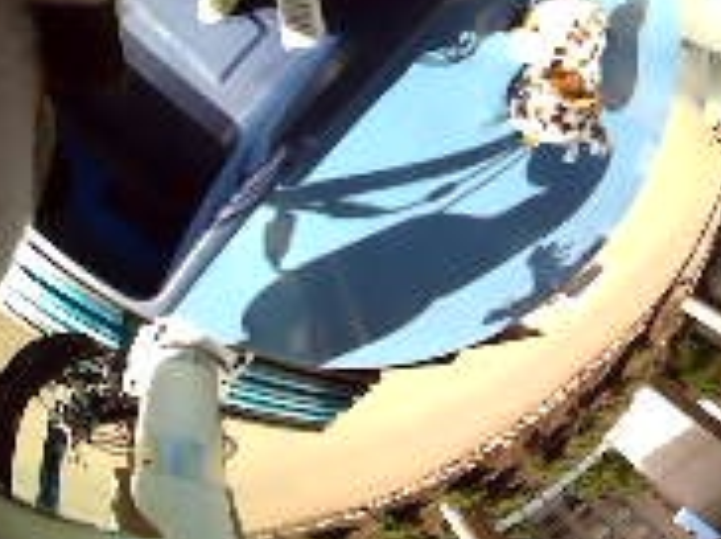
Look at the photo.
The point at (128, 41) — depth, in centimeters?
13.2
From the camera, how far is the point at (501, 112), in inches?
10.1
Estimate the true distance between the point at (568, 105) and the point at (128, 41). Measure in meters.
0.358
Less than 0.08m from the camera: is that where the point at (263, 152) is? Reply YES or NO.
NO
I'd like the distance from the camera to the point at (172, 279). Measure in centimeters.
15.3
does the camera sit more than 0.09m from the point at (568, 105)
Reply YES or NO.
YES
